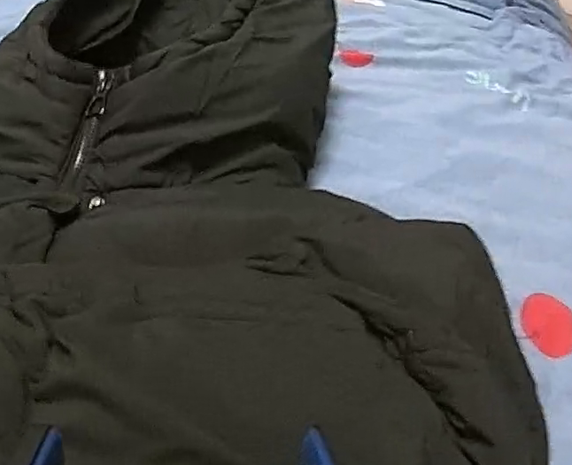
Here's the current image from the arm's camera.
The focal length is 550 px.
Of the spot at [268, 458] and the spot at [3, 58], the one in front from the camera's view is the spot at [268, 458].
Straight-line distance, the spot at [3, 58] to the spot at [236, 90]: 20 centimetres.
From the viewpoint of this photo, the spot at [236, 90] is 35 centimetres away.
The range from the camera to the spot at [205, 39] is 36 centimetres.
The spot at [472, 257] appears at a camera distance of 24 centimetres.
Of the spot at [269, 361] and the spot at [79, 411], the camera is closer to the spot at [79, 411].
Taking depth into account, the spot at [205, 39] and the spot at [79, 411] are 29 centimetres apart.
